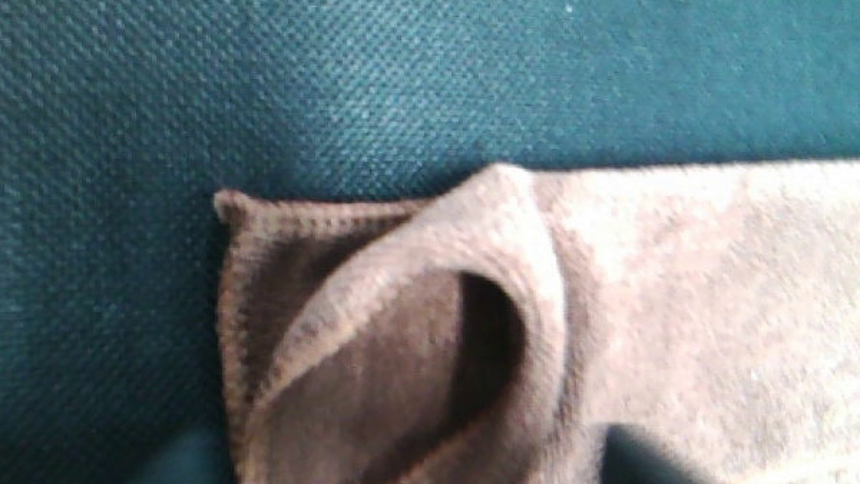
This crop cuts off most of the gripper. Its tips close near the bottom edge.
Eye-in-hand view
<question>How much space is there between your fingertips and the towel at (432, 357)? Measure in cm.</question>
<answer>2 centimetres.</answer>
